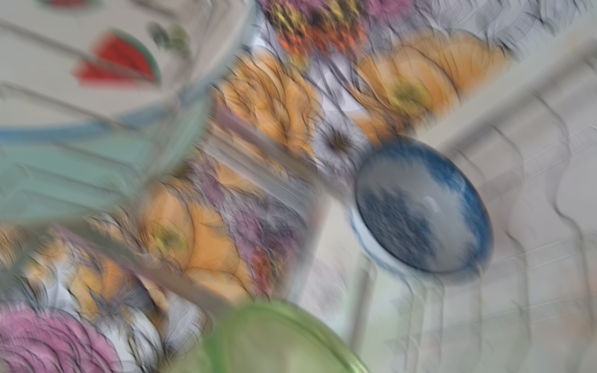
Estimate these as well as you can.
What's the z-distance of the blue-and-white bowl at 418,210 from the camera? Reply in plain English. Relative to the camera, the blue-and-white bowl at 418,210 sits at a depth of 13.8 inches.
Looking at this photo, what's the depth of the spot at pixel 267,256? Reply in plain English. From the viewpoint of this photo, the spot at pixel 267,256 is 32.5 inches away.
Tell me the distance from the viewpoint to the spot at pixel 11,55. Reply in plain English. The distance from the camera to the spot at pixel 11,55 is 6.1 inches.
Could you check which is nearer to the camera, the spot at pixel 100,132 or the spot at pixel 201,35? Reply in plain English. Of the spot at pixel 100,132 and the spot at pixel 201,35, the shallower in depth is the spot at pixel 100,132.
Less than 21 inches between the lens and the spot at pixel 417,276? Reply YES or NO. YES
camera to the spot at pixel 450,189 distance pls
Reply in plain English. The spot at pixel 450,189 is at a depth of 13.4 inches.
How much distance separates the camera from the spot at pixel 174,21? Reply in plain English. The camera is separated from the spot at pixel 174,21 by 7.8 inches.
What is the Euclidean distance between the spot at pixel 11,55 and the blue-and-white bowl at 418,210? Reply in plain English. The spot at pixel 11,55 and the blue-and-white bowl at 418,210 are 12.1 inches apart.
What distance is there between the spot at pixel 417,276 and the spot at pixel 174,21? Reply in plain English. The spot at pixel 174,21 lies at a distance from the spot at pixel 417,276 of about 8.5 inches.
